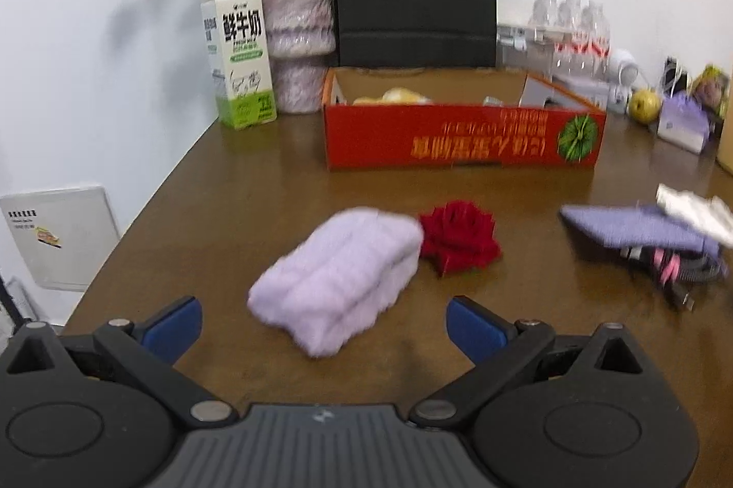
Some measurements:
The real width of the white cloth near (330, 289) is roughly 0.059 metres.
Looking at the white cloth near (330, 289) and the milk carton, what sits nearer the lens is the white cloth.
